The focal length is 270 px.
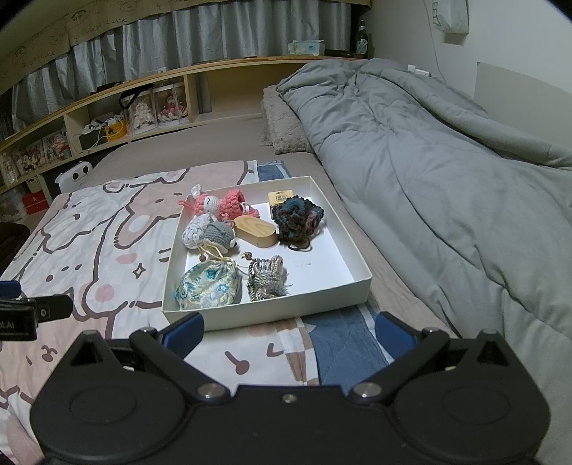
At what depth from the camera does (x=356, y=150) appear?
0.582 m

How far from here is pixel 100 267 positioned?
15.93 inches

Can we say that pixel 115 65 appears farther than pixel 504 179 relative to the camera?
Yes

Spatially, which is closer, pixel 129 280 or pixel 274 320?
pixel 274 320

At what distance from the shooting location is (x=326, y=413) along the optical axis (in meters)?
0.048

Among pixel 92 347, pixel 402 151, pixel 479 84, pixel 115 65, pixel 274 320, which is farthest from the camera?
pixel 115 65

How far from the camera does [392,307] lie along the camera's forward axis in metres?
0.352

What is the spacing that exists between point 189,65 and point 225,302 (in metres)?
1.393

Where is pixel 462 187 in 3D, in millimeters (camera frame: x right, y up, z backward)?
(257, 91, -335)

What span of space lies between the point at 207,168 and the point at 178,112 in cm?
66.0

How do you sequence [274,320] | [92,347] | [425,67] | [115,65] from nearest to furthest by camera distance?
[92,347] < [274,320] < [425,67] < [115,65]

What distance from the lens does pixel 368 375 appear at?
264 mm

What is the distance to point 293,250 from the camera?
43.1 centimetres

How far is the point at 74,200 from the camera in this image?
1.965ft

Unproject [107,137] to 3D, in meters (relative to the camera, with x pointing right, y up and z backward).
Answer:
(-0.950, 0.565, -1.033)

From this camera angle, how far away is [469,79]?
2.126 ft

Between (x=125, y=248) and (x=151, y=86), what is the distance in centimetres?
102.3

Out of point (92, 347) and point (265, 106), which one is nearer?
point (92, 347)

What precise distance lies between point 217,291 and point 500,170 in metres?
0.527

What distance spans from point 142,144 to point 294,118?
0.681m

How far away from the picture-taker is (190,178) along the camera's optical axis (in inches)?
26.02

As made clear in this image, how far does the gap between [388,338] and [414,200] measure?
14.29 inches

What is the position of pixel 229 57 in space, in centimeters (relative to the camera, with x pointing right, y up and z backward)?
(-34.2, 103.1, -114.0)
